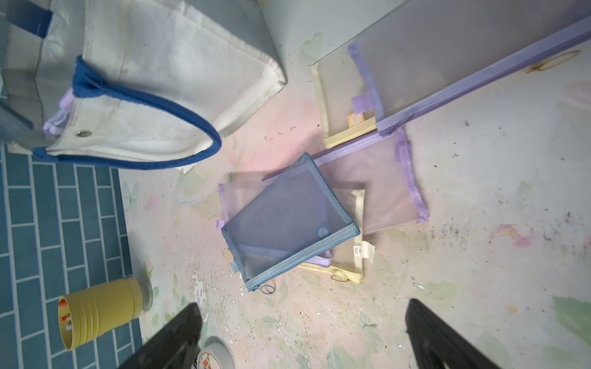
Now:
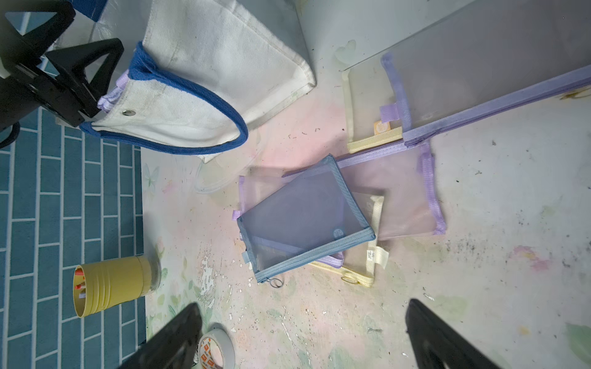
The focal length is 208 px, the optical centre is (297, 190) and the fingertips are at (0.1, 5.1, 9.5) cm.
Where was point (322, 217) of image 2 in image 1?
[306, 217]
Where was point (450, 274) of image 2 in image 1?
[437, 260]
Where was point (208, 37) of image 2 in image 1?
[159, 43]
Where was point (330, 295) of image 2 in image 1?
[322, 296]
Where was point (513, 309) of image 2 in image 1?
[501, 289]
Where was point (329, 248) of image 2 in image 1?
[316, 248]
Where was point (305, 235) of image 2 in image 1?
[290, 237]
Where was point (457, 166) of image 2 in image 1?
[433, 151]
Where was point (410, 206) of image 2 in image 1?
[391, 197]
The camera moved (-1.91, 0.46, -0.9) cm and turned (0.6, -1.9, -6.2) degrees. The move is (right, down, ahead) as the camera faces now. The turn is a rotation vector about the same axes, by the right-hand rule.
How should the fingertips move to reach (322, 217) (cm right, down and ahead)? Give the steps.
In image 1: (306, 217)
Lens distortion: small
Without the rotation = (306, 217) rotated by (-0.6, 1.9, 6.2) degrees = (310, 220)
Disparity in x = 310 - 322 = -12 px
Pixels from centre = 310 - 297 = 13 px
Depth = (focal length · move right - pixels from centre · move ahead) / disparity = (208 · (-1.91) - 13 · (-0.9)) / (-12) = (-397.28 - (-11.7)) / (-12) = -385.58 / (-12) = 32.1 cm
Right of the camera ≈ 3.9 cm
Down from the camera ≈ 3.8 cm
Offset = (right, down, depth) - fingertips = (3.9, 3.8, 32.1) - (0.1, 5.1, 9.5) = (3.8, -1.3, 22.6) cm
Is that point where the fingertips would close? no
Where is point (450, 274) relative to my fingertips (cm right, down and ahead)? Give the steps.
In image 1: (437, 260)
Lens distortion: small
Without the rotation = (437, 260) rotated by (-0.6, 1.9, 6.2) degrees = (439, 280)
Disparity in x = 439 - 450 = -11 px
Pixels from centre = 439 - 297 = 142 px
Depth = (focal length · move right - pixels from centre · move ahead) / disparity = (208 · (-1.91) - 142 · (-0.9)) / (-11) = (-397.28 - (-127.8)) / (-11) = -269.48 / (-11) = 24.5 cm
Right of the camera ≈ 18.0 cm
Down from the camera ≈ 9.1 cm
Offset = (right, down, depth) - fingertips = (18.0, 9.1, 24.5) - (0.1, 5.1, 9.5) = (17.9, 4.0, 15.0) cm
Is that point where the fingertips would close? no
